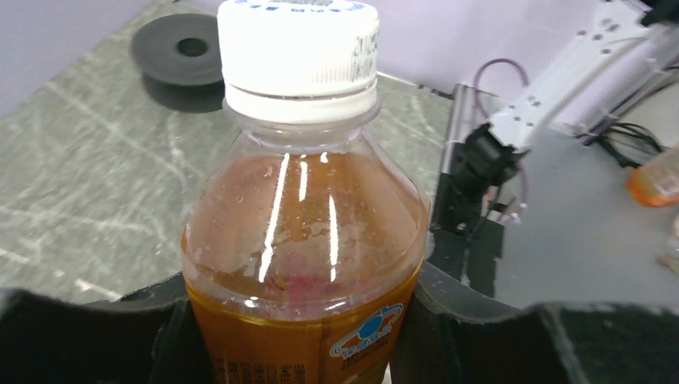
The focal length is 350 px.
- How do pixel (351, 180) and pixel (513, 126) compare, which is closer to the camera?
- Pixel (351, 180)
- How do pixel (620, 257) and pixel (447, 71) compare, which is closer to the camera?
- Pixel (620, 257)
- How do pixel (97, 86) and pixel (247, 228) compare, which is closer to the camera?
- Pixel (247, 228)
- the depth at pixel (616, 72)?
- 66.4 centimeters
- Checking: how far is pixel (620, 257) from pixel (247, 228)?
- 75.8 centimeters
